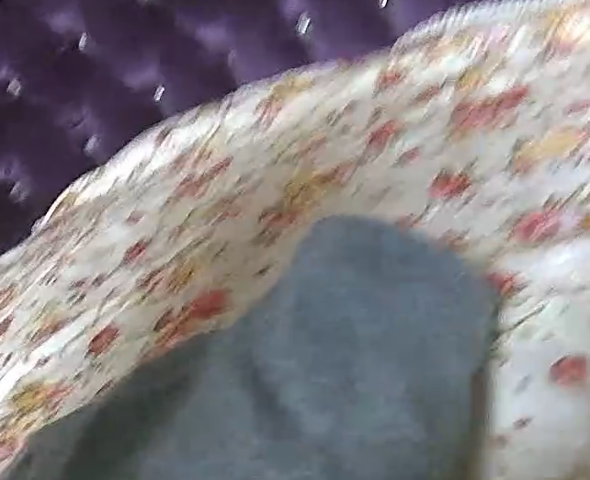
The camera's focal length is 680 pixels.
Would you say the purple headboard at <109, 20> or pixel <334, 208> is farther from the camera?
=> purple headboard at <109, 20>
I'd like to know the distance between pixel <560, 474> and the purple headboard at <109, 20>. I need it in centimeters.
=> 69.4
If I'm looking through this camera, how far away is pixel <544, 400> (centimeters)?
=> 17.6
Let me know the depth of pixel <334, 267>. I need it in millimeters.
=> 229
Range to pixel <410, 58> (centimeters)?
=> 51.1
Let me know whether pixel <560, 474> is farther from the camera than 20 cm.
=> no
